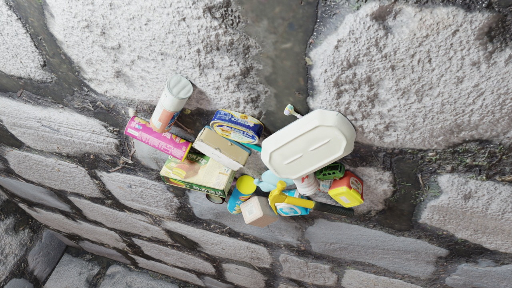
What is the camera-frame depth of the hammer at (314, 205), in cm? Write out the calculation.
Edges: (276, 184), (353, 215)
Real size parallel to the image plane ≈ 27.0 cm
Size in pixels = √((353 - 276)² + (215 - 184)²) = 83 px
Focal length ≈ 370 px
Depth = focal length · real size / size in pixels = 370 · 27.0 / 83 = 120.4 cm
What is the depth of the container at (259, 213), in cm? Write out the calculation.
Edges: (250, 198), (267, 226)
Real size parallel to the image plane ≈ 11.7 cm
Size in pixels = √((267 - 250)² + (226 - 198)²) = 33 px
Depth = focal length · real size / size in pixels = 370 · 11.7 / 33 = 131.2 cm
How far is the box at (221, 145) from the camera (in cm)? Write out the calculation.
Edges: (197, 135), (245, 163)
Real size parallel to the image plane ≈ 17.3 cm
Size in pixels = √((245 - 197)² + (163 - 135)²) = 56 px
Depth = focal length · real size / size in pixels = 370 · 17.3 / 56 = 114.3 cm
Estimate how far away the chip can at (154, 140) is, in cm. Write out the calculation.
Edges: (127, 123), (188, 152)
Real size parallel to the image plane ≈ 22.2 cm
Size in pixels = √((188 - 127)² + (152 - 123)²) = 68 px
Depth = focal length · real size / size in pixels = 370 · 22.2 / 68 = 120.8 cm
